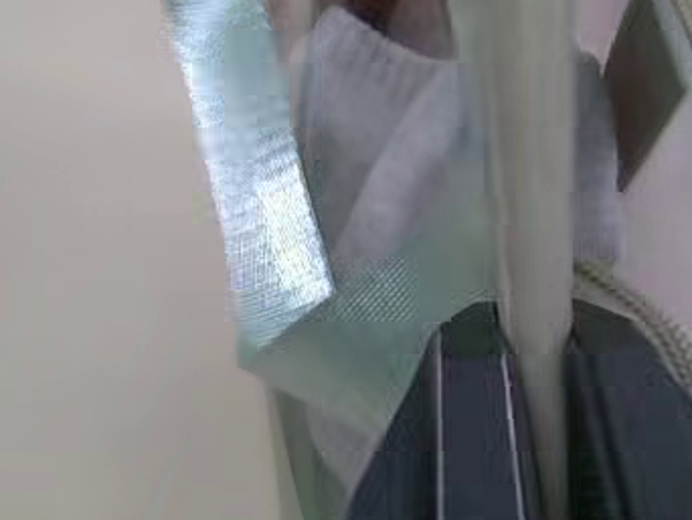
Q1. Looking at this photo, what's the depth of the spot at (519, 286)? Answer in mm. Roughly is fine.
A1. Maybe 77 millimeters.

Q2. Looking at this photo, what's the depth of the spot at (363, 381)? Answer in mm. Roughly is fine.
A2. Maybe 121 millimeters.

Q3. Looking at this photo, what's the depth of the spot at (504, 3)? Answer in mm. Roughly is fine.
A3. Maybe 82 millimeters.

Q4. Looking at this photo, what's the depth of the spot at (474, 308)? Answer in mm. Roughly is fine.
A4. Maybe 81 millimeters.

Q5. Looking at this photo, what's the depth of the spot at (438, 403)? Answer in mm. Roughly is fine.
A5. Maybe 68 millimeters.

Q6. Looking at this photo, what's the depth of the spot at (561, 187)? Answer in mm. Roughly is fine.
A6. Maybe 80 millimeters.

